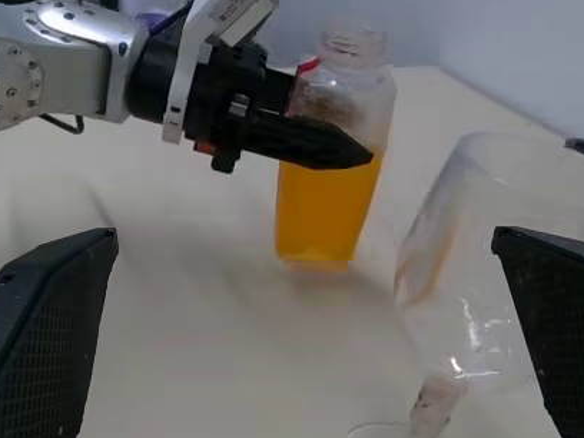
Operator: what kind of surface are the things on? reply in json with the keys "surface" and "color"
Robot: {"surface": "flat tabletop", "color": "off-white"}
Operator: How far away from the viewer does the surface at x=298, y=208 sit? (in metres)
Robot: The camera is 0.370 meters from the surface at x=298, y=208.
Operator: Taking depth into account, what's the distance between the surface at x=550, y=115 and the bottle at x=324, y=215? (in metres)
Robot: Just about 0.541 meters.
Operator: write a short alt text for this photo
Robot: a robot arm's black gripper reaches around a bottle of orange liquid, with a clear glass nearby.
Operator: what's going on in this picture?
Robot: a robot arm has its black gripper at a clear bottle of orange liquid, while a clear stemmed glass is in front of the camera between two dark gripper fingers.
